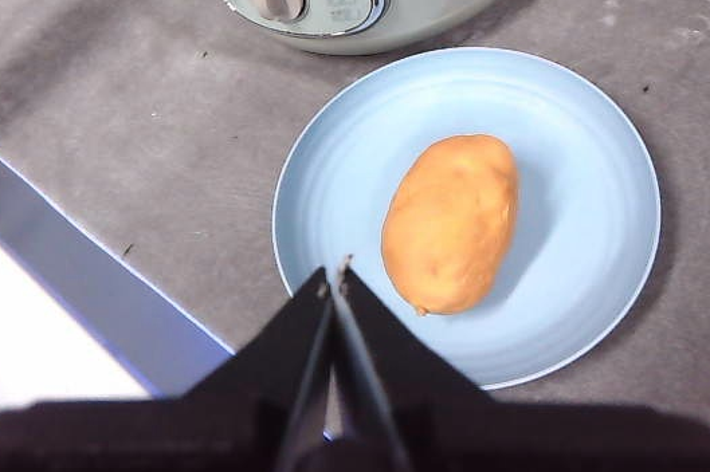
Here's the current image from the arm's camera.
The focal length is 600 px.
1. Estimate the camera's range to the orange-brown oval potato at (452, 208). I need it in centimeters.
Roughly 28.0 centimeters from the viewpoint.
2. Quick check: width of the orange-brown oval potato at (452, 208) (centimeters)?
5.9 centimeters, roughly.
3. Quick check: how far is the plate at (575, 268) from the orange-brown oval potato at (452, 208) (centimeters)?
Estimated: 7.7 centimeters.
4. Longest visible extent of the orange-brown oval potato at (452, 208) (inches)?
It's 3.6 inches long.
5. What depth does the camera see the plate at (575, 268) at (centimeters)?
Looks like 30.5 centimeters.
